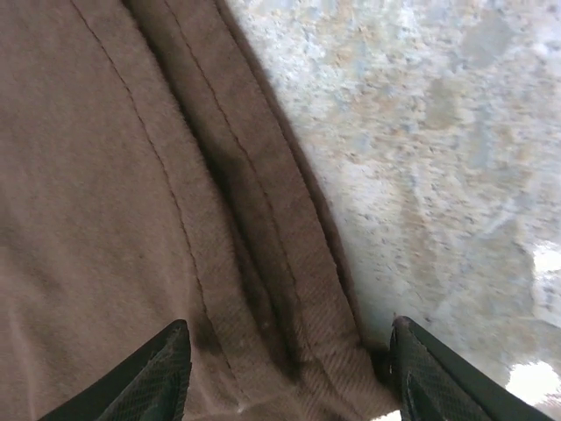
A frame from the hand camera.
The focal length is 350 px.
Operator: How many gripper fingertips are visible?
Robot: Two gripper fingertips are visible.
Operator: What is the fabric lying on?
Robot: A speckled stone-like surface.
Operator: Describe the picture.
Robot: Two dark gripper fingertips are at the stitched edge of a brown cloth lying on a mottled, speckled surface.
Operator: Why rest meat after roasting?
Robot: Resting lets the juices settle so the meat stays moist when cut.
Operator: distance from camera to the hem seen at (289, 263)?
Robot: approx. 9.5 cm
